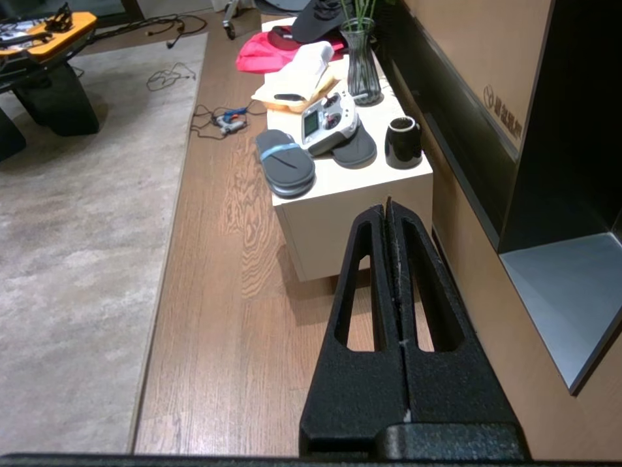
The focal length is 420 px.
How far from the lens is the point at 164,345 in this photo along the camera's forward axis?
1248mm

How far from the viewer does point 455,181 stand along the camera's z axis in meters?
0.984

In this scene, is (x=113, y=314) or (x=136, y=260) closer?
(x=113, y=314)

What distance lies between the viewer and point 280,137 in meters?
1.091

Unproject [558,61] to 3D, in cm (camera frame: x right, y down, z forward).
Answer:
(34.2, -23.9, 54.6)

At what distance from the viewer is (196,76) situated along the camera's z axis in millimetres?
2418

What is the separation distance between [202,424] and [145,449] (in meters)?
0.149

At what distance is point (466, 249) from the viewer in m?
0.998

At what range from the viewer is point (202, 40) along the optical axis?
9.084 ft

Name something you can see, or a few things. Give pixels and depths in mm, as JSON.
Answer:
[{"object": "floor", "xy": [220, 311], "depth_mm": 1292}]

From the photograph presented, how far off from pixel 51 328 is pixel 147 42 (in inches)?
87.04

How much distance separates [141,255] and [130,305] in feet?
0.689

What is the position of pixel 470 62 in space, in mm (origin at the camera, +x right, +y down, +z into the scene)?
(305, -330, 777)

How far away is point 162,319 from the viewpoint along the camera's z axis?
4.315ft

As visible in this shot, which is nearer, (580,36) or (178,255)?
(580,36)

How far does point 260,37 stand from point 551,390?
1.468 metres

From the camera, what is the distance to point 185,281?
55.15 inches

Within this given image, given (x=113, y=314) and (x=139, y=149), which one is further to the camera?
(x=139, y=149)
